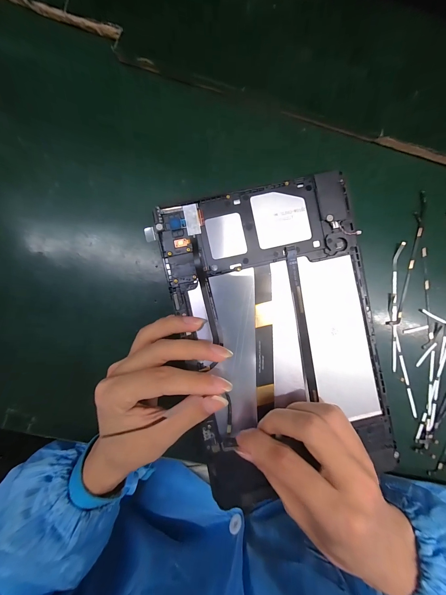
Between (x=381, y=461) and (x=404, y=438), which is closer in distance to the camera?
(x=381, y=461)

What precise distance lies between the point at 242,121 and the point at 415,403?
0.34 meters

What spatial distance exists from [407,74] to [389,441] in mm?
340

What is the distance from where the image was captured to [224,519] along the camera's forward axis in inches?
12.14

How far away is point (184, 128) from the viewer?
221mm

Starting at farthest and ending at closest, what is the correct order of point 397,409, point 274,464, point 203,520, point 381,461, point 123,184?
point 203,520
point 397,409
point 123,184
point 381,461
point 274,464

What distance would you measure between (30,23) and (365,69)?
1.025 feet

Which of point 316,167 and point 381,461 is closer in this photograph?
point 381,461

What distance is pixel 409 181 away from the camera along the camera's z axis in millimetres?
243

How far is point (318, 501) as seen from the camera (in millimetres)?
128

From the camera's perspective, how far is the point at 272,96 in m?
0.22

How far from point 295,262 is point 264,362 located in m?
0.08

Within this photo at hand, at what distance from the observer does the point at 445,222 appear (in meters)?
0.24

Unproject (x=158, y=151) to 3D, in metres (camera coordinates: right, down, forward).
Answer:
(-0.061, -0.138, 0.221)

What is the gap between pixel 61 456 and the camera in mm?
212

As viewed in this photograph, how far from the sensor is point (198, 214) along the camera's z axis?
17.6 centimetres

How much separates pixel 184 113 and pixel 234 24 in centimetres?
9.4

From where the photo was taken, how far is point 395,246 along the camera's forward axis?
9.41 inches

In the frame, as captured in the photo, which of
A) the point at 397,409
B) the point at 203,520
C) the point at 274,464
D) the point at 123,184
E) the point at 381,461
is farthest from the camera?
the point at 203,520

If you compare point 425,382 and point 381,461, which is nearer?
point 381,461

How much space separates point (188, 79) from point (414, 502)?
40.6cm

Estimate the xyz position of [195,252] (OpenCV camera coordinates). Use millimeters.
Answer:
(-21, -34, 174)

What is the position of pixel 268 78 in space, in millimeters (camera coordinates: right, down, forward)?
(43, -207, 219)
